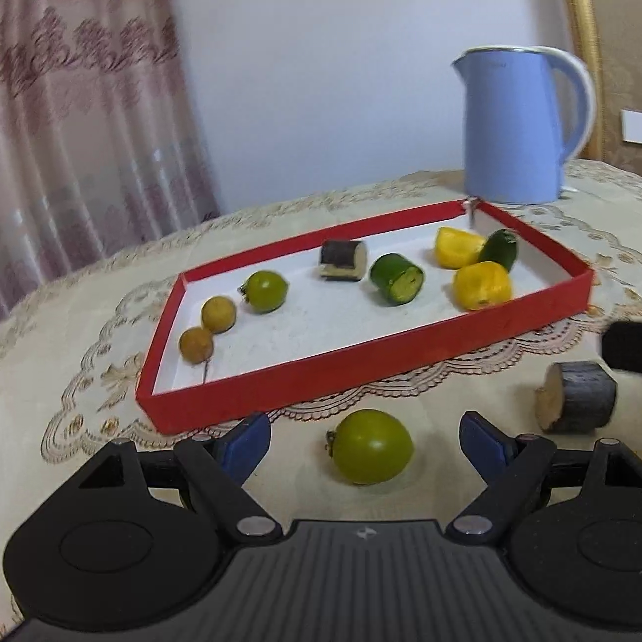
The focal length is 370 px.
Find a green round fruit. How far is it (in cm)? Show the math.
Location: (369, 447)
Endpoints: (337, 468), (403, 424)
Size in the image = √((403 − 337)² + (468 − 424)²) = 79 px
True size ≈ 3.5 cm
Distance from the camera = focal length × true size / size in the image = 370 × 3.5 / 79 = 16.4 cm
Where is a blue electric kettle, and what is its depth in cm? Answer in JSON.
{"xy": [515, 150], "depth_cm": 43.2}
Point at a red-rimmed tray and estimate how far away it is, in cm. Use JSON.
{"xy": [334, 337], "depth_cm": 26.2}
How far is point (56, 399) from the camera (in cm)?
24.4
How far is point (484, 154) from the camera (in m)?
0.458
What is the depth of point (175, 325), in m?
0.280
